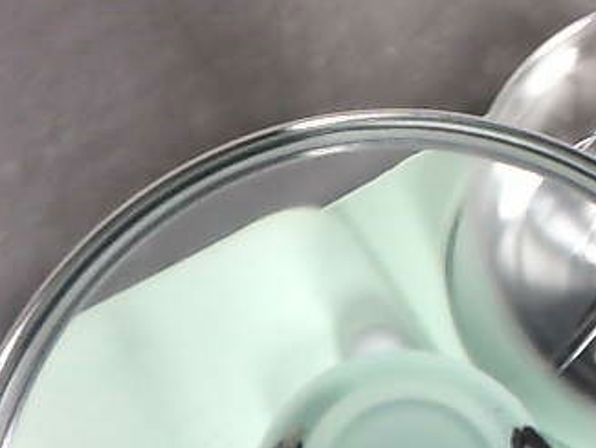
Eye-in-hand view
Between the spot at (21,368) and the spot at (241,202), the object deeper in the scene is the spot at (241,202).
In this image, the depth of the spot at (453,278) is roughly 33.2cm.
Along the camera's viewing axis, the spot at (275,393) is 29.7cm out.
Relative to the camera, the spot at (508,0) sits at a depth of 43.5cm.
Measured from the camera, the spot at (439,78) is 42.4cm away.
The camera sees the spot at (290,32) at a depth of 43.8cm.
